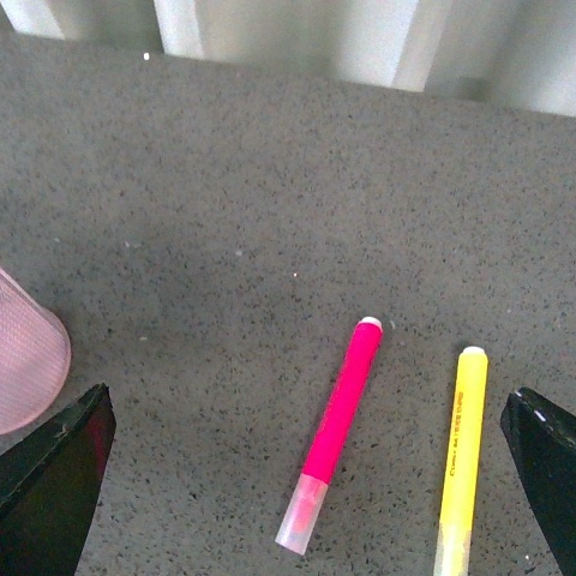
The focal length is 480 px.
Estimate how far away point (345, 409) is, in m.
0.255
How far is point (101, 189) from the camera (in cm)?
33.8
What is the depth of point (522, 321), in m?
0.290
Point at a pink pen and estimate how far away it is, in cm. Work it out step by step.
Location: (297, 528)
Edges: (289, 548), (375, 319)
Size in the image = √((375 - 289)² + (548 - 319)²) = 245 px
True size ≈ 12.9 cm
Distance from the camera = focal length × true size / size in the image = 480 × 12.9 / 245 = 25.3 cm
